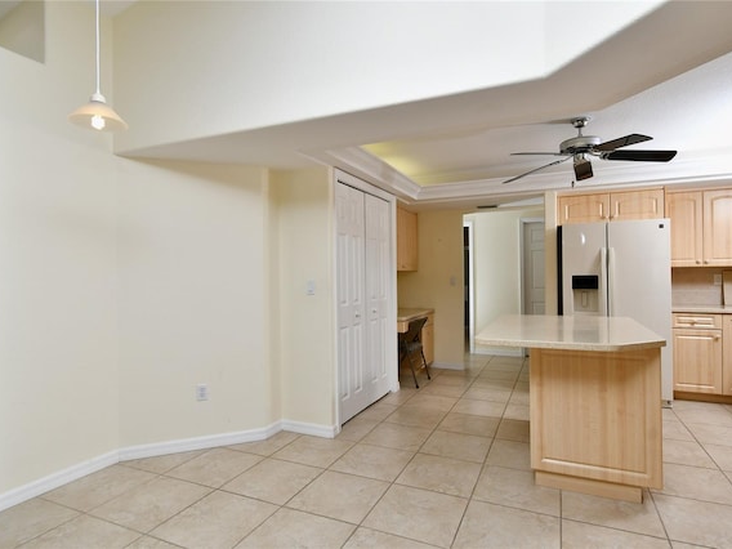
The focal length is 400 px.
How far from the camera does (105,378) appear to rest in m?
2.76

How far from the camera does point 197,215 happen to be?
9.80ft

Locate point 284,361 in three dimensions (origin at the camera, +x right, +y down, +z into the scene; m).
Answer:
(-0.67, 0.72, 3.35)

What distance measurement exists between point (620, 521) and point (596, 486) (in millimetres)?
247

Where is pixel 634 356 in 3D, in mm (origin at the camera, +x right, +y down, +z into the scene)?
(1456, 443, 2138)

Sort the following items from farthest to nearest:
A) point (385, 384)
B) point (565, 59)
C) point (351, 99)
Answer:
point (385, 384)
point (351, 99)
point (565, 59)

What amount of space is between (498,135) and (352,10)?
1688mm

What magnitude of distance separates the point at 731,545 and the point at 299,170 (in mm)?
3350

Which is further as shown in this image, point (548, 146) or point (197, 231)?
point (548, 146)

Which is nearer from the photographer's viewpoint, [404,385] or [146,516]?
[146,516]

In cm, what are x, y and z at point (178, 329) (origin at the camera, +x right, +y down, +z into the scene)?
(-135, 40, 294)

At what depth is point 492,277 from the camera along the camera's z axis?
6075 millimetres

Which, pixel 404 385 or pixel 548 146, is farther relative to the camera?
pixel 404 385

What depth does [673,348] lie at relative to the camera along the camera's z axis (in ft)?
12.5

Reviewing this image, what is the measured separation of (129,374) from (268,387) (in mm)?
967

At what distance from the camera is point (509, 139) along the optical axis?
336 cm

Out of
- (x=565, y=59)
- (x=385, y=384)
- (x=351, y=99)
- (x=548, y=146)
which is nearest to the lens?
(x=565, y=59)

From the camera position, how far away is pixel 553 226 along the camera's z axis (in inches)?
164

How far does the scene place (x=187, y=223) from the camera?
117 inches

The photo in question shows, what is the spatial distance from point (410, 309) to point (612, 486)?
3.30 m

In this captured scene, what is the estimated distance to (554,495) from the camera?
2238 mm

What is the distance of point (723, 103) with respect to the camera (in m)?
2.69

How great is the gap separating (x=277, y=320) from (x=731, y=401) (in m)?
4.27
